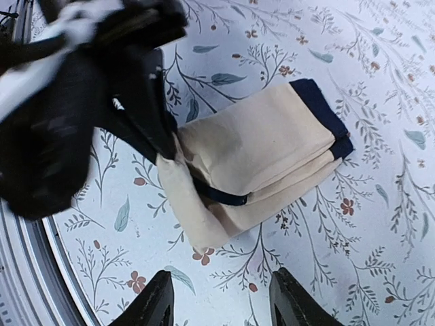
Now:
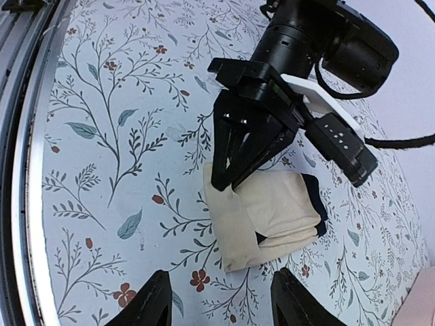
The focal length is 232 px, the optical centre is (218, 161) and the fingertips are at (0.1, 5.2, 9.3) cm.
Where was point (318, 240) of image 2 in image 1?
[360, 159]
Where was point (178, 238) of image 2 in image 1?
[168, 213]
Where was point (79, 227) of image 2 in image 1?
[86, 233]
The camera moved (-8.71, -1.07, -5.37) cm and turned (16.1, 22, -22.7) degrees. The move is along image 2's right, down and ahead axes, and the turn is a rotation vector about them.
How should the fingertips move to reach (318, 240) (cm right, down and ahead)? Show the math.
Same point in image 1: (360, 159)
Lens distortion: large, but it has little effect on this depth
Corrected for the turn = (360, 159) rotated by (-16.1, -22, 22.7) degrees = (242, 256)
Parallax in x = 242 − 318 = -76 px
Pixels from centre = 242 − 218 = 24 px
Depth = (focal length × move right − pixels from centre × move ahead) / parallax = (232 × (-8.71) − 24 × (-5.37)) / (-76) = (-2020.72 − (-128.88)) / (-76) = -1891.84 / (-76) = 24.9 cm
Right of the camera ≈ 12.0 cm
Down from the camera ≈ 9.5 cm
From the fingertips = (right, down, depth) − fingertips = (12.0, 9.5, 24.9) − (0.1, 5.2, 9.3) = (11.9, 4.3, 15.6) cm
Is that point where the fingertips would close? no
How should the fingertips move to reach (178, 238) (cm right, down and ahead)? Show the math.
Same point in image 1: (168, 213)
Lens distortion: small
Corrected for the turn = (168, 213) rotated by (-16.1, -22, 22.7) degrees = (11, 253)
Parallax in x = 11 − 178 = -167 px
Pixels from centre = 11 − 218 = -207 px
Depth = (focal length × move right − pixels from centre × move ahead) / parallax = (232 × (-8.71) − (-207) × (-5.37)) / (-167) = (-2020.72 − 1111.59) / (-167) = -3132.31 / (-167) = 18.8 cm
Right of the camera ≈ -3.4 cm
Down from the camera ≈ 6.5 cm
From the fingertips = (right, down, depth) − fingertips = (-3.4, 6.5, 18.8) − (0.1, 5.2, 9.3) = (-3.5, 1.3, 9.5) cm
Is that point where the fingertips would close? no
